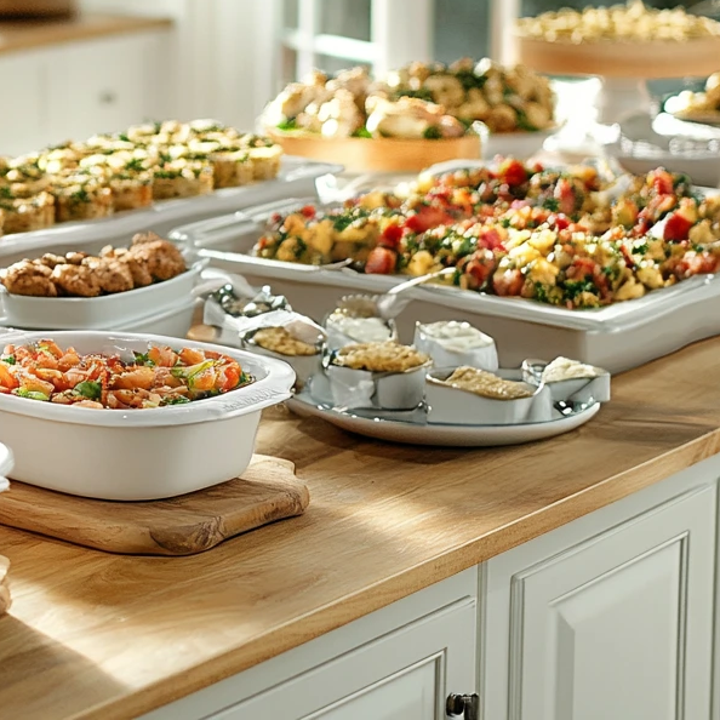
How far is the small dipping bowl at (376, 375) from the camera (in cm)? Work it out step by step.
Edges: (322, 369), (429, 369)
Real span ≈ 11.4 cm
Span in the image = 429 - 322 = 107 px
Focal length ≈ 1950 px
Depth = focal length · real span / span in the image = 1950 · 11.4 / 107 = 207.8 cm
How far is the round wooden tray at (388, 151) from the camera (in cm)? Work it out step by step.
Edges: (283, 151), (480, 154)
Real span ≈ 33.0 cm
Span in the image = √((480 - 283)² + (154 - 151)²) = 197 px
Depth = focal length · real span / span in the image = 1950 · 33.0 / 197 = 326.6 cm
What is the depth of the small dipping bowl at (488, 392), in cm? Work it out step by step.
Edges: (424, 394), (551, 399)
Real span ≈ 13.4 cm
Span in the image = √((551 - 424)² + (399 - 394)²) = 127 px
Depth = focal length · real span / span in the image = 1950 · 13.4 / 127 = 205.7 cm
